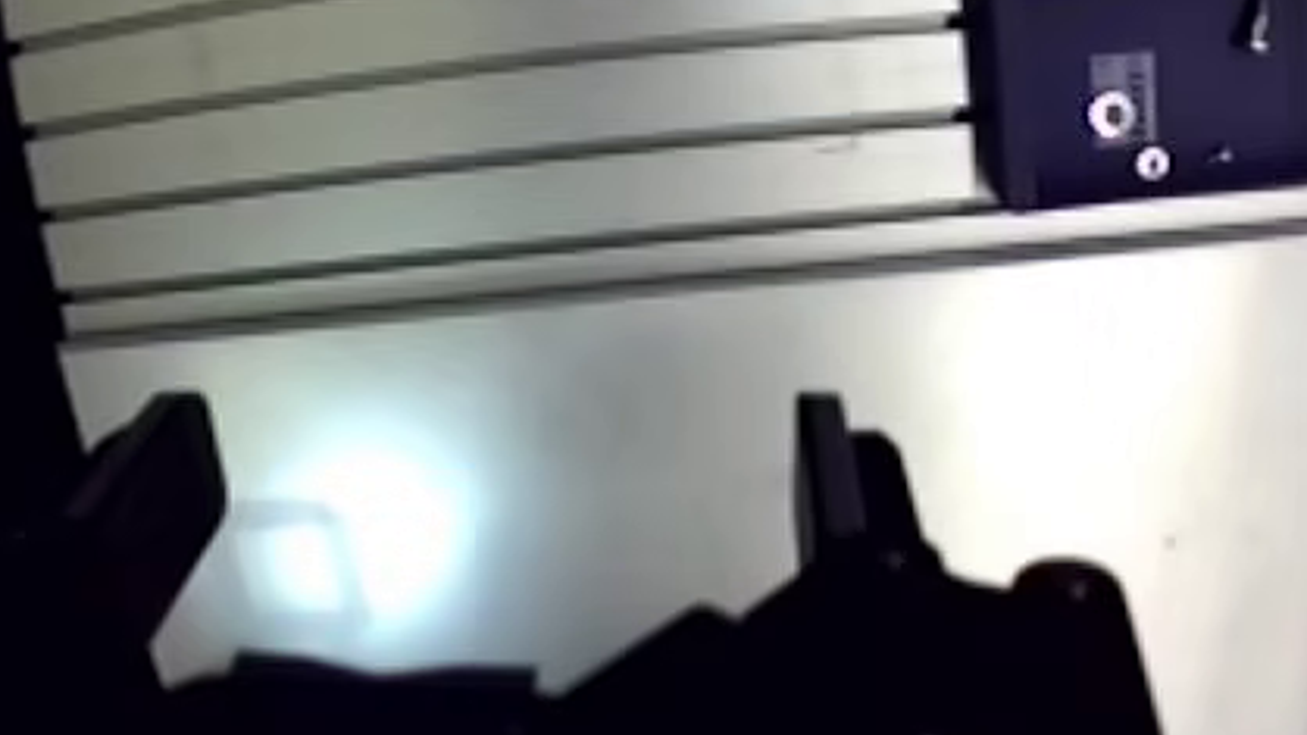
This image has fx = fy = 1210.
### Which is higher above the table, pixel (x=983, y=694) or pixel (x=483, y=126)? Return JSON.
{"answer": "pixel (x=983, y=694)"}

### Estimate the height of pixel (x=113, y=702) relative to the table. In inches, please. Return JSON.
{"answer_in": 21.0}

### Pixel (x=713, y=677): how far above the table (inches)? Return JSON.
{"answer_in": 20.7}

